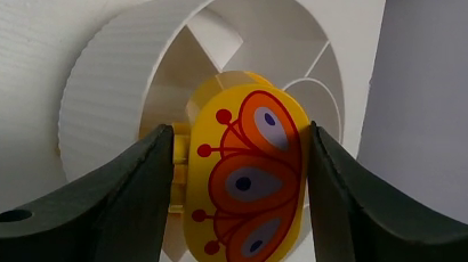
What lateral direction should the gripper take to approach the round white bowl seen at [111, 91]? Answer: left
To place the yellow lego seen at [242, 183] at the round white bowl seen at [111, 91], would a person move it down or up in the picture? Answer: up
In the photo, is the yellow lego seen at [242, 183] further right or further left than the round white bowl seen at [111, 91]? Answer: right
